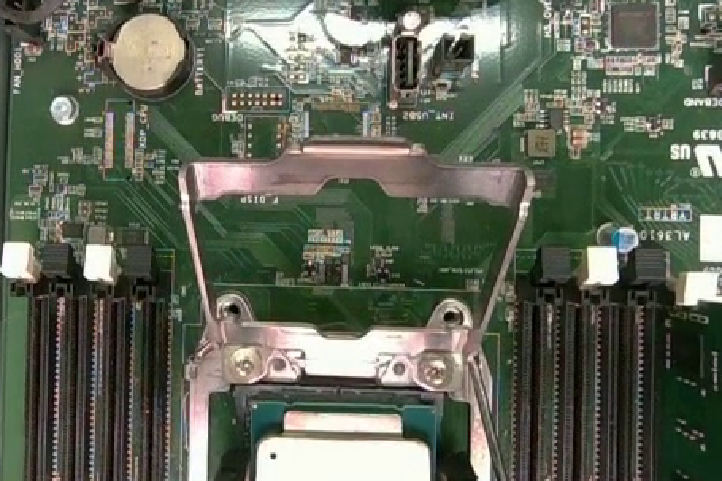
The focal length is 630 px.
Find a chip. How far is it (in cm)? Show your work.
Position in the image: (632, 19)
Endpoints: (610, 25), (657, 25)
Apparent span = 657 - 610 = 47 px
Real span ≈ 1.2 cm
Depth = focal length · real span / apparent span = 630 · 1.2 / 47 = 16.1 cm
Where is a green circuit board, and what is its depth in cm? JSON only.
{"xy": [586, 88], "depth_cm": 15.6}
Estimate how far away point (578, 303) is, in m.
0.148
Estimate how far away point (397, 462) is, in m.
0.148
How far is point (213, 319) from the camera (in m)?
0.152
